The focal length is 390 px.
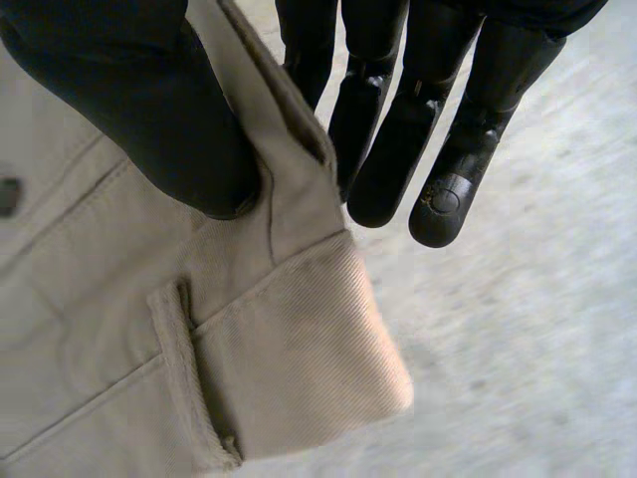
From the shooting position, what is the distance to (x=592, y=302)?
1.730 ft

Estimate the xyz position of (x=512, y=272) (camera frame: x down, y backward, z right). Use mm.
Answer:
(51, -541, 273)

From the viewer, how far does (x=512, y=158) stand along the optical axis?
60.4 cm

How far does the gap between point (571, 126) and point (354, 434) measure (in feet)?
1.877

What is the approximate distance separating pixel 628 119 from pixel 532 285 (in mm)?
343

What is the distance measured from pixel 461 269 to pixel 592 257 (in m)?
0.190

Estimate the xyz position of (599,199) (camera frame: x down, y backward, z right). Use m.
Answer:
(-0.054, -0.580, 0.425)

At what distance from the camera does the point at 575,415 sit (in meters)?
0.479

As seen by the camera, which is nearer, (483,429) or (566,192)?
(483,429)

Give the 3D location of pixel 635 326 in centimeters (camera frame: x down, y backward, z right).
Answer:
(12.0, -51.6, 42.6)

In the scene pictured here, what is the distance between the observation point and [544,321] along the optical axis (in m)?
0.518

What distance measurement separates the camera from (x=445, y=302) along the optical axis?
0.526 m

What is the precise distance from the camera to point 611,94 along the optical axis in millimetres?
644

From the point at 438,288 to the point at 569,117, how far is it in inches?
14.70

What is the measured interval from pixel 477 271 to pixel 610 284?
0.184 m

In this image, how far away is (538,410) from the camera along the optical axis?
1.575ft

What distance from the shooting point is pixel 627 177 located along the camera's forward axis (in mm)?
591

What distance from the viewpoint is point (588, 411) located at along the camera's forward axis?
1.576 ft

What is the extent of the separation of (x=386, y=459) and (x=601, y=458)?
257 mm
